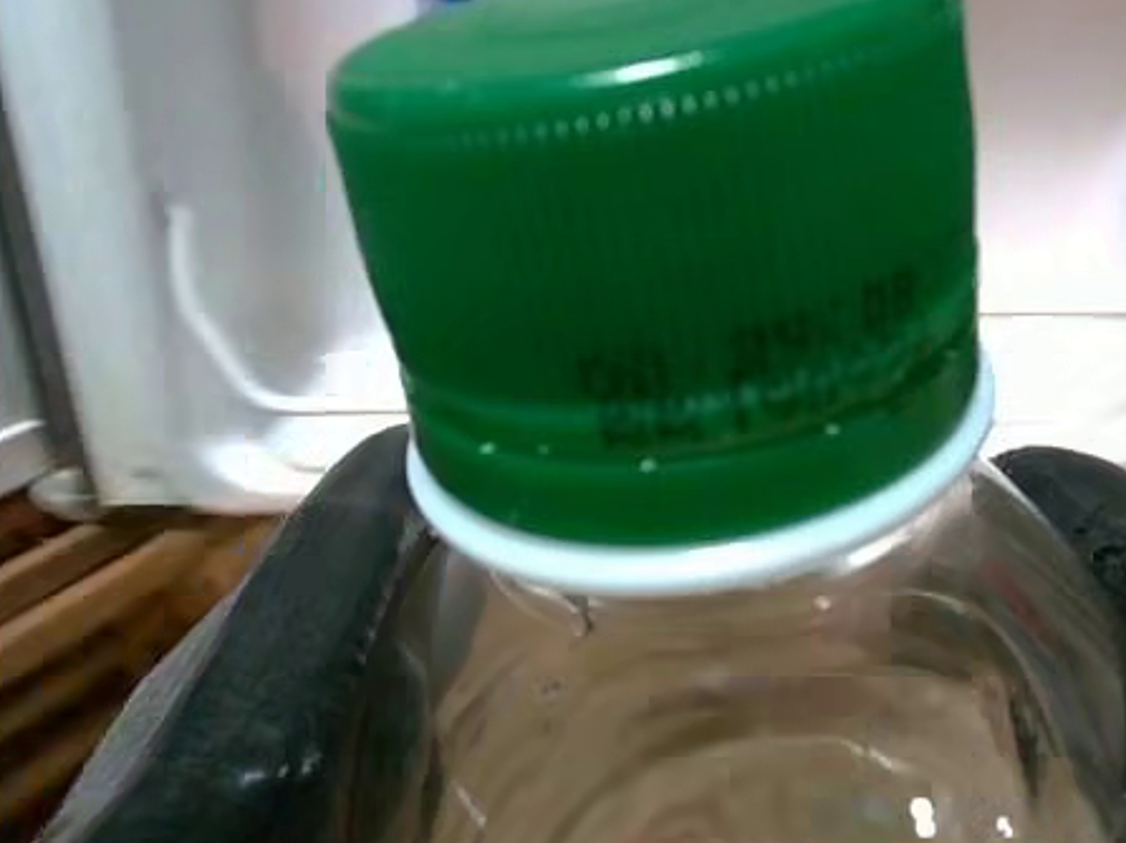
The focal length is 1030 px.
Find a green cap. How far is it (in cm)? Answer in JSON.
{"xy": [662, 193], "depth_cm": 5.3}
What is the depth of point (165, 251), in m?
0.286
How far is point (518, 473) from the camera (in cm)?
6.1
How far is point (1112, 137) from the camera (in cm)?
28.4
